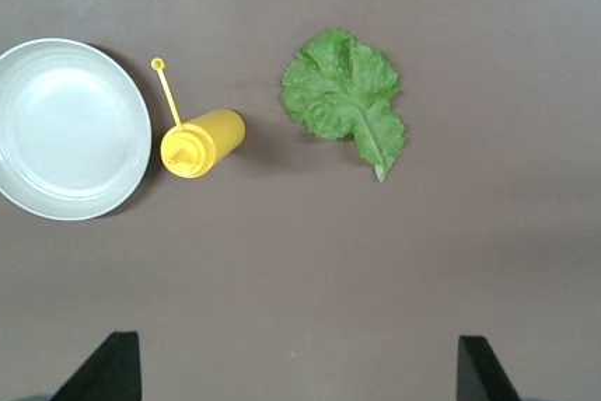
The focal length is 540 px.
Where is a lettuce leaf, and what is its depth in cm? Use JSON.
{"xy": [341, 84], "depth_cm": 57.5}
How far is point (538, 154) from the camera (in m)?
0.599
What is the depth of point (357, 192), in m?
0.611
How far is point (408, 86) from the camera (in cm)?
59.0
